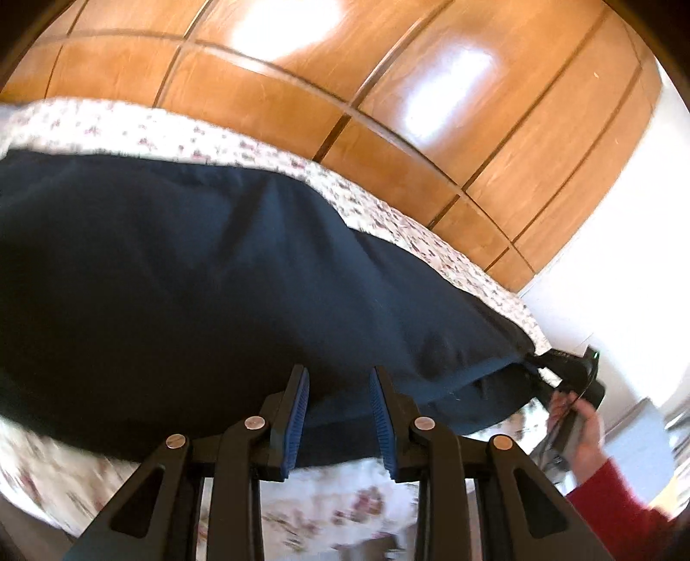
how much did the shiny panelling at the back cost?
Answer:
can't tell from a photo
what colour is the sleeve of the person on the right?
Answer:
the sleeve is red.
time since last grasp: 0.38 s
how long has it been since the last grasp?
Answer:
it's been 0.38 s since the last grasp.
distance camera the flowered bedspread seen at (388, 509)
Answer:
It's about 12.7 cm away.
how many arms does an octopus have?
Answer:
eight arms
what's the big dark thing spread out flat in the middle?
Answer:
it looks like a piece of clothing or dark fabric laid out flat.
